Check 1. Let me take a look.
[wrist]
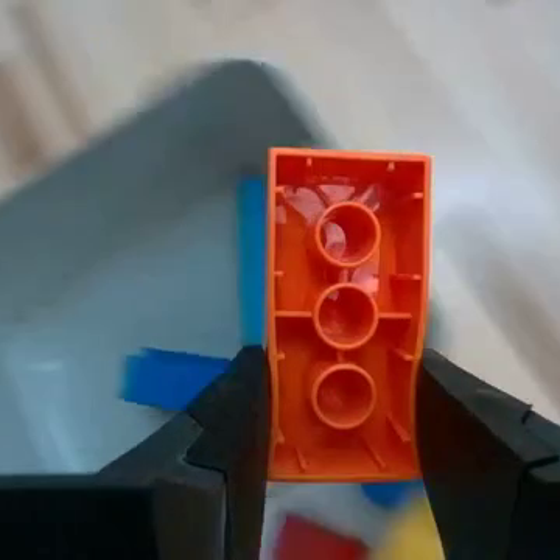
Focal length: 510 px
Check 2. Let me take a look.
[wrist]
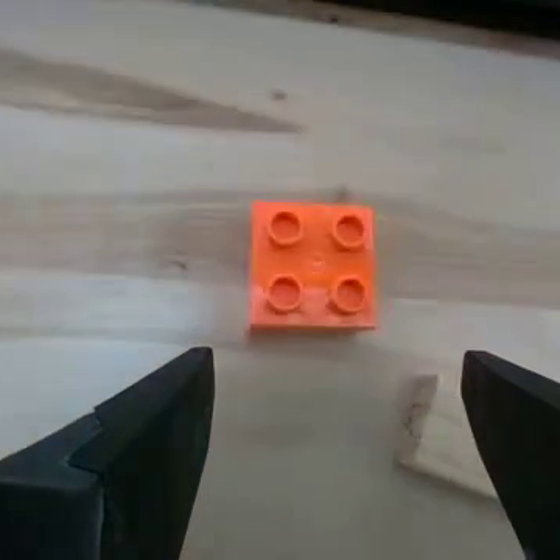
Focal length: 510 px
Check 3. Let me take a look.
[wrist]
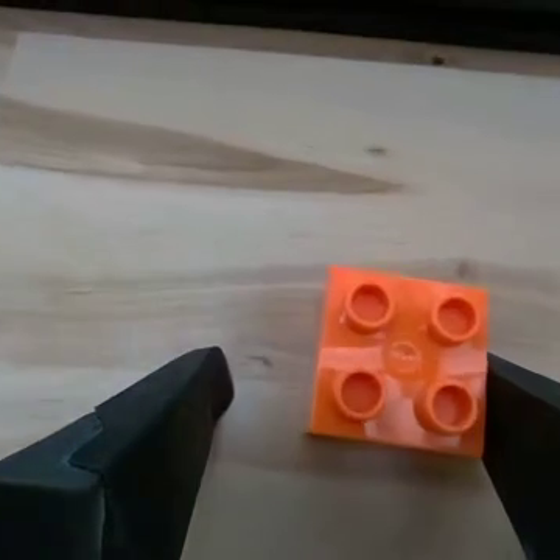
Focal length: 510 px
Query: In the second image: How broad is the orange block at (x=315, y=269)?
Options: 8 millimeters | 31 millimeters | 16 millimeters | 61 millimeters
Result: 31 millimeters
